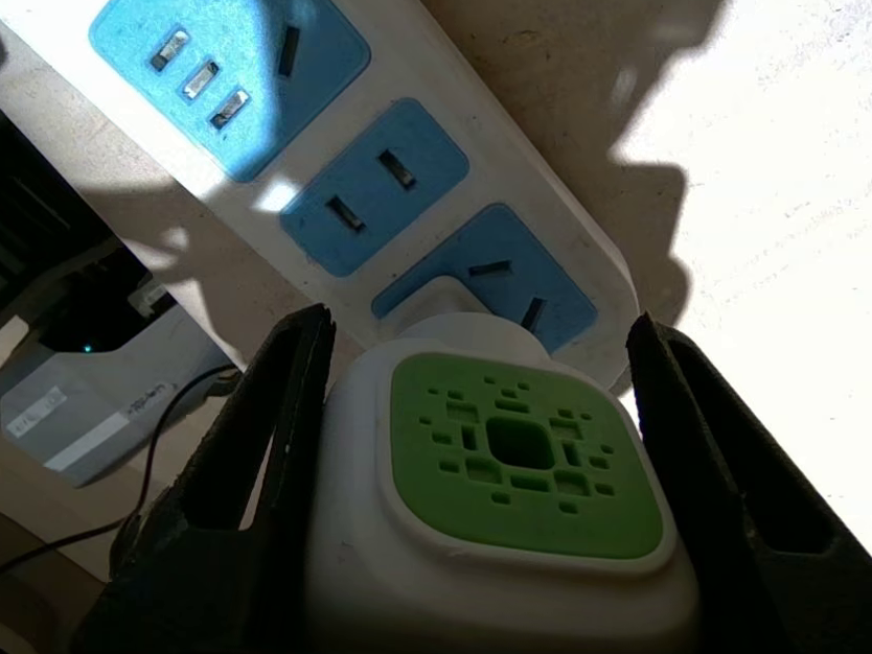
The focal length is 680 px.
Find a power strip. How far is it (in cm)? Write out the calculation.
Position in the image: (297, 91)
Opposite edges: (239, 233), (432, 19)
Apparent size = sqrt((432 - 239)**2 + (233 - 19)**2) = 288 px
True size ~ 5.6 cm
Depth = focal length * true size / apparent size = 680 * 5.6 / 288 = 13.2 cm
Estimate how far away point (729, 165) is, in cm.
15.2
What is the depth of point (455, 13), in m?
0.133
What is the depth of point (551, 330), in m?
0.146
